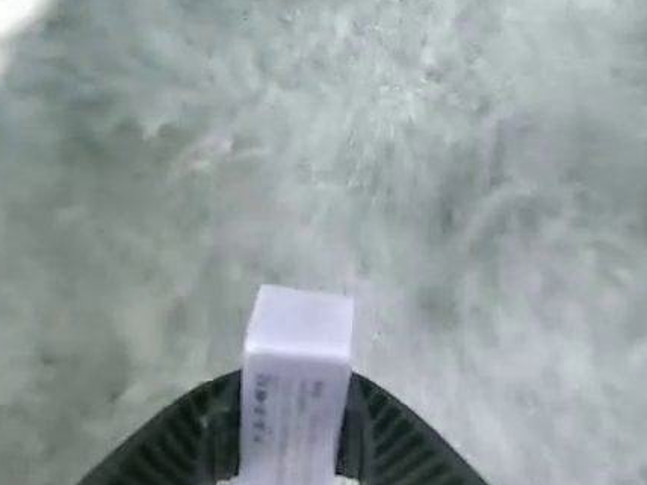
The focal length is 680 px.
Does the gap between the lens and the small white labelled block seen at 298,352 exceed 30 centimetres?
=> No.
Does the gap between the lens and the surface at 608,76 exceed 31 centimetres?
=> No.
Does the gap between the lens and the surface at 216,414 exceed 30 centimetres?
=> No.
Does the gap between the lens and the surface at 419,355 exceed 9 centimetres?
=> Yes.
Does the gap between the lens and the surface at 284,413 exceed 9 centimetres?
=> Yes.
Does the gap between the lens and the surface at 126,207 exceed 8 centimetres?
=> Yes.
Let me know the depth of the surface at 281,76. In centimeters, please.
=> 17.4 centimetres.
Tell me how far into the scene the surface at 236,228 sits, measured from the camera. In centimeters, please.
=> 18.7 centimetres.
